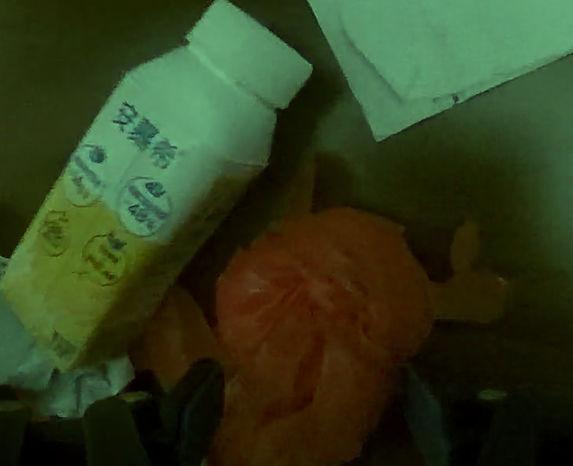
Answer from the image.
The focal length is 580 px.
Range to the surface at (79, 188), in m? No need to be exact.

About 0.17 meters.

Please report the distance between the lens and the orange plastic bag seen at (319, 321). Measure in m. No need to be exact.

Estimated at 0.16 meters.

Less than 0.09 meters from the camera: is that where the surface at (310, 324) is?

no

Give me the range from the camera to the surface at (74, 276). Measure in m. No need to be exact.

Approximately 0.18 meters.

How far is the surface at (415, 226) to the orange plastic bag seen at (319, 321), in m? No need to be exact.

Somewhere around 0.05 meters.

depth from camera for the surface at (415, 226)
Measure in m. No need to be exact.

Its depth is about 0.18 meters.

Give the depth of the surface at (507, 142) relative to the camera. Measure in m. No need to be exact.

About 0.17 meters from the camera.

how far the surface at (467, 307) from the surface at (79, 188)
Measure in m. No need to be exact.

That's roughly 0.13 meters.

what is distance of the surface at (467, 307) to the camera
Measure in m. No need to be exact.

The depth is 0.18 meters.

